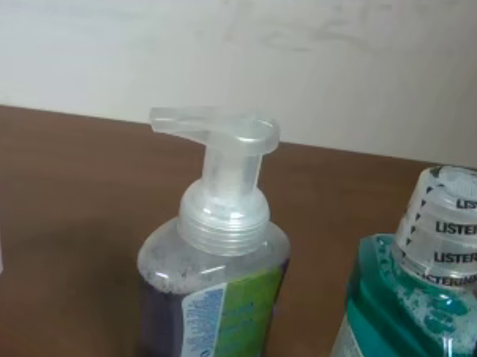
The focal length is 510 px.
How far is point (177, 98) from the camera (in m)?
0.610
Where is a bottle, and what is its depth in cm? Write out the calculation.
Position in the image: (212, 258)
Opposite edges: (138, 258), (286, 264)
Size in pixels = √((286 − 138)² + (264 − 258)²) = 148 px
Actual size ≈ 7.3 cm
Distance = focal length × actual size / size in pixels = 510 × 7.3 / 148 = 25.2 cm
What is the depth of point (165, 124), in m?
0.212
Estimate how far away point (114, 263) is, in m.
0.388
